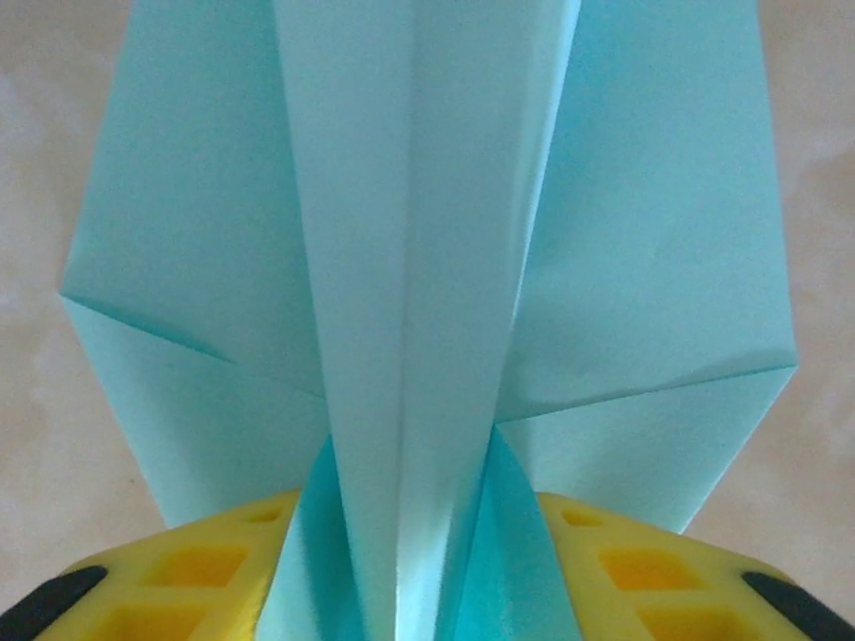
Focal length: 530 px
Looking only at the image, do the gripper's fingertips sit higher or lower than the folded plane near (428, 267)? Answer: lower
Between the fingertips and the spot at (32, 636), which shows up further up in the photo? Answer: the fingertips
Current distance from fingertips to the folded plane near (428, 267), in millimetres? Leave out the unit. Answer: 45
